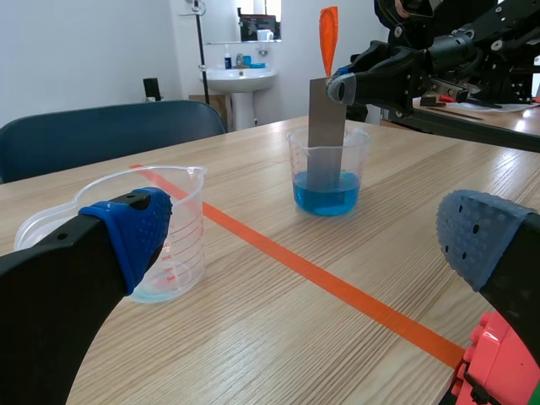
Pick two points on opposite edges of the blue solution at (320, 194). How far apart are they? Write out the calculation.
True size ≈ 7.4 cm
Endpoints: (294, 194), (358, 194)
Size in pixels = 358 - 294 = 64 px
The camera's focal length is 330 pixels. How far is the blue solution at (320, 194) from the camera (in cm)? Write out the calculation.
Depth = focal length * true size / size in pixels = 330 * 7.4 / 64 = 38.2 cm
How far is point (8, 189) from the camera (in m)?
0.48
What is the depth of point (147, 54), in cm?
236.9
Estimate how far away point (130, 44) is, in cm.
228.2
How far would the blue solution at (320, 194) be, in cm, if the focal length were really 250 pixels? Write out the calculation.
Depth = focal length * true size / size in pixels = 250 * 7.4 / 64 = 28.9 cm
